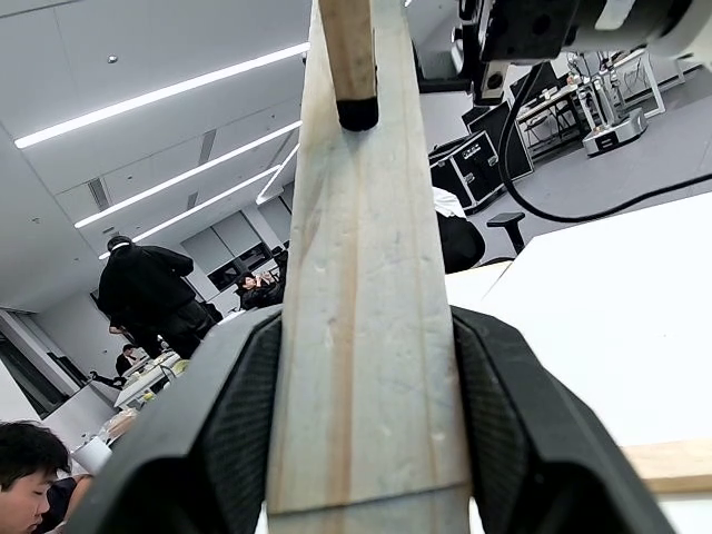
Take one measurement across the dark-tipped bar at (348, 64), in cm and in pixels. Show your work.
Physical size ≈ 1.2 cm
Opposite edges: (330, 66), (375, 62)
Apparent size = √((375 − 330)² + (66 − 62)²) = 45 px
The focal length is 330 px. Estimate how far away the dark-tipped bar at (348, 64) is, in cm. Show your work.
Distance from the camera = focal length × physical size ÷ apparent size = 330 × 1.2 ÷ 45 = 8.8 cm
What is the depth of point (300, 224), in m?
0.09
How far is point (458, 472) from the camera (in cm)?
6.5
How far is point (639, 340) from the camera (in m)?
0.41
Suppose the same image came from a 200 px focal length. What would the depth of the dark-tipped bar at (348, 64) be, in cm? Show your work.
Distance from the camera = focal length × physical size ÷ apparent size = 200 × 1.2 ÷ 45 = 5.3 cm
